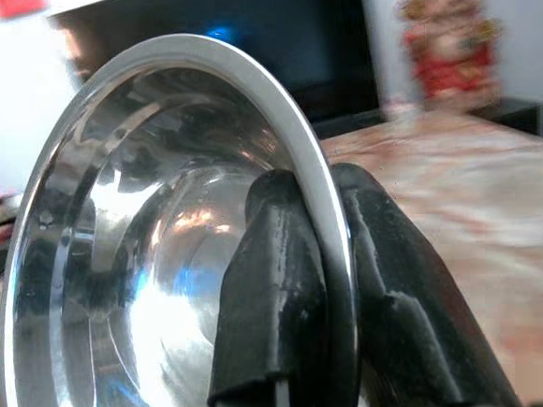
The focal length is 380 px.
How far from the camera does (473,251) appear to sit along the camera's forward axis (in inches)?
13.86

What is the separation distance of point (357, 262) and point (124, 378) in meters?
0.12

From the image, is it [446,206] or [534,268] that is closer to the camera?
[534,268]

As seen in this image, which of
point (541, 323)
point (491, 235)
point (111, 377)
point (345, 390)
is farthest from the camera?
point (491, 235)

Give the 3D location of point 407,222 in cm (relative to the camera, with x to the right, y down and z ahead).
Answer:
(2.4, 0.3, 6.7)

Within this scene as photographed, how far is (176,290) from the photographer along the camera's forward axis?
0.470ft

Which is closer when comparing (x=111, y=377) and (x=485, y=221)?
(x=111, y=377)

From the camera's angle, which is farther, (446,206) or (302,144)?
(446,206)

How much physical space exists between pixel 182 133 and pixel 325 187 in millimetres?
81

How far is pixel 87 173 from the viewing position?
0.15 meters

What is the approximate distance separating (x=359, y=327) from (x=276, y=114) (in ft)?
0.14

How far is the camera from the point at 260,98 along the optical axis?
0.08 meters

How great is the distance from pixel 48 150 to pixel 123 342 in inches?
3.03

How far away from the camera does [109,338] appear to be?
0.484 feet

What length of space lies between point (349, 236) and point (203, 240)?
3.26 inches

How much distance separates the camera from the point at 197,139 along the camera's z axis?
0.13m

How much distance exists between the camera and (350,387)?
62mm

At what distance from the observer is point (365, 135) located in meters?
0.85

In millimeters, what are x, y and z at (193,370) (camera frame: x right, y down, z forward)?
(-27, 58, 133)

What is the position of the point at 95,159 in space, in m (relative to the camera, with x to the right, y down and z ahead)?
(-0.067, -0.017, 0.145)

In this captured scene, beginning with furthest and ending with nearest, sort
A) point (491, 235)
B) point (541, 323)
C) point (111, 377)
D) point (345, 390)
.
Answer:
point (491, 235)
point (541, 323)
point (111, 377)
point (345, 390)

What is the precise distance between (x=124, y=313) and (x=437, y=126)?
79.6cm

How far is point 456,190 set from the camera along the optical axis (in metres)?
0.47
